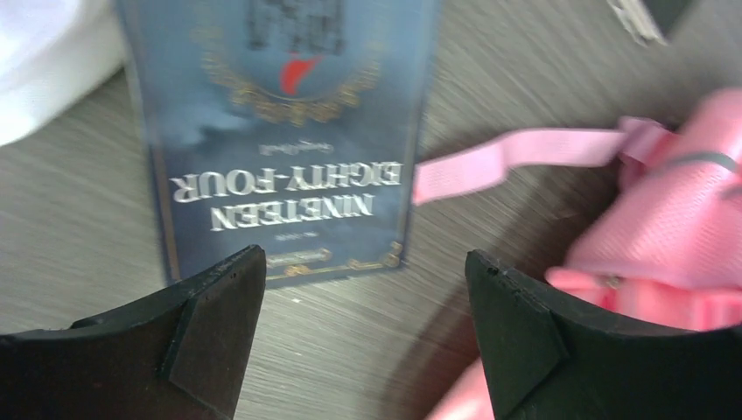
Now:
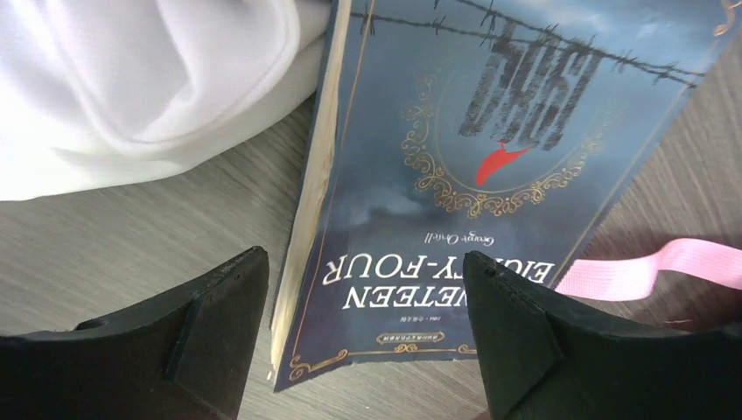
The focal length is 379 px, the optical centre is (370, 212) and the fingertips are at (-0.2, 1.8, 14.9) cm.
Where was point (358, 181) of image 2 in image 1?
[173, 101]
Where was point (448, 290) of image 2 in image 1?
[310, 202]
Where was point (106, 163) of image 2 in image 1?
out of view
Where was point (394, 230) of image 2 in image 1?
[230, 146]
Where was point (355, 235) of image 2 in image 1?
[194, 155]
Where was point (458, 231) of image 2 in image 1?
[292, 141]
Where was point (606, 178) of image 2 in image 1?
[407, 76]
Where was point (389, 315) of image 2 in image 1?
[264, 235]
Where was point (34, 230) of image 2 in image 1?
out of view
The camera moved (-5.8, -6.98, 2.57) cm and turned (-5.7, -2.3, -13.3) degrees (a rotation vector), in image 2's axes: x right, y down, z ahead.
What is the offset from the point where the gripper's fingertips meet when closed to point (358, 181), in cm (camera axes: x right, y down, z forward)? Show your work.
In image 1: (173, 101)
Lens distortion: small
Corrected for the turn = (173, 101) rotated by (5.7, 2.3, 13.3) degrees = (220, 19)
Disparity in y = 19 - 181 = -162 px
Pixels from centre = 19 - 212 = -193 px
Depth = (focal length × move down - pixels from centre × move ahead) / disparity = (379 × (-6.98) - (-193) × 2.57) / (-162) = (-2645.42 - (-496.01)) / (-162) = -2149.41 / (-162) = 13.3 cm
Right of the camera = (x - centre x) × depth / focal length = (358 - 370) × 13.3 / 379 = -0.4 cm
Down from the camera = (y - centre y) × depth / focal length = (181 - 212) × 13.3 / 379 = -1.1 cm
From the fingertips = (right, down, depth) - fingertips = (-0.4, -1.1, 13.3) - (-0.2, 1.8, 14.9) = (-0.2, -2.9, -1.6) cm
Between the fingers? no
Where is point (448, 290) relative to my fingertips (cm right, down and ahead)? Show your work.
In image 1: (310, 202)
Lens distortion: small
Corrected for the turn = (310, 202) rotated by (5.7, 2.3, 13.3) degrees = (333, 153)
Disparity in y = 153 - 290 = -137 px
Pixels from centre = 153 - 212 = -59 px
Depth = (focal length × move down - pixels from centre × move ahead) / disparity = (379 × (-6.98) - (-59) × 2.57) / (-137) = (-2645.42 - (-151.63)) / (-137) = -2493.79 / (-137) = 18.2 cm
Right of the camera = (x - centre x) × depth / focal length = (448 - 370) × 18.2 / 379 = 3.7 cm
Down from the camera = (y - centre y) × depth / focal length = (290 - 212) × 18.2 / 379 = 3.7 cm
From the fingertips = (right, down, depth) - fingertips = (3.7, 3.7, 18.2) - (-0.2, 1.8, 14.9) = (3.9, 1.9, 3.3) cm
Between the fingers? no
